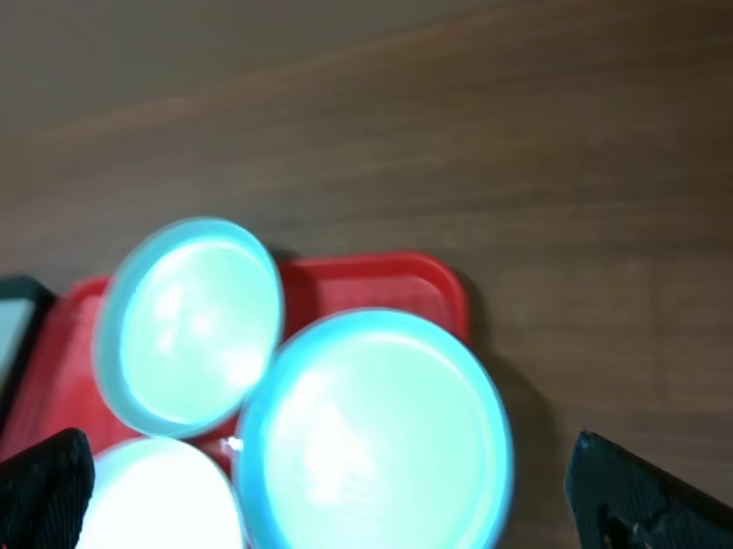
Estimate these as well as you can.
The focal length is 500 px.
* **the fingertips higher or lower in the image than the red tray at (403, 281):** lower
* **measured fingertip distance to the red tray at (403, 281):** 29.2cm
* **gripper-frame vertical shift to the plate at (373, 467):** down: 17.7cm
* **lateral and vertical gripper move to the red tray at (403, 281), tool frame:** right: 5.5cm, then down: 9.2cm
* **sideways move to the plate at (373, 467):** right: 2.7cm
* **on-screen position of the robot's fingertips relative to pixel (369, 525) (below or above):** above
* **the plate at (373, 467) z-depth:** 32.0cm
